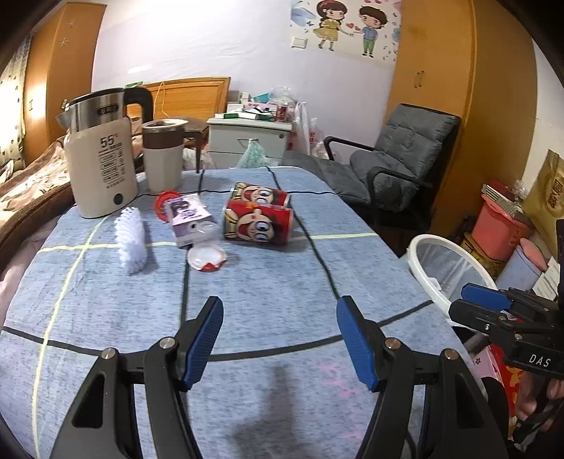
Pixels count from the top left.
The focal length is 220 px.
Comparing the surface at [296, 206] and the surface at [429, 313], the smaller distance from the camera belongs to the surface at [429, 313].
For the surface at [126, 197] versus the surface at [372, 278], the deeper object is the surface at [126, 197].
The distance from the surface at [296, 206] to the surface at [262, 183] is 11cm.
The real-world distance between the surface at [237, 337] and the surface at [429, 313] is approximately 23cm.
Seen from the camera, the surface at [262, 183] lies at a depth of 45cm.
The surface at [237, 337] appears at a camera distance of 17cm.
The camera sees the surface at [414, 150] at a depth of 61cm.
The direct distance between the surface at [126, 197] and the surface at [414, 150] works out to 85cm.
